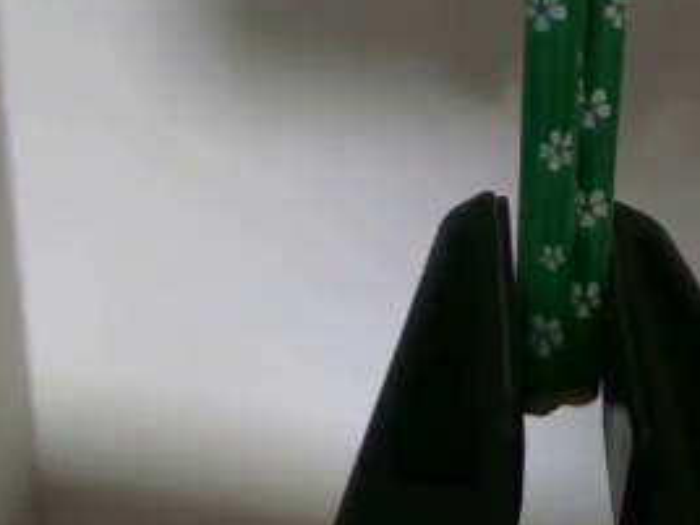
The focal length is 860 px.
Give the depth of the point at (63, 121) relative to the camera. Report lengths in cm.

16.7

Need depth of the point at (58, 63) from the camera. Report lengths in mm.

161

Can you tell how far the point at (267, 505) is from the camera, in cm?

20.5

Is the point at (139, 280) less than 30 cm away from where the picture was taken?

Yes

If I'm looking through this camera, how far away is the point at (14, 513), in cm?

20.5

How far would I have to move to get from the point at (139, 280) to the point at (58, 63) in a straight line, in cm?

4.5

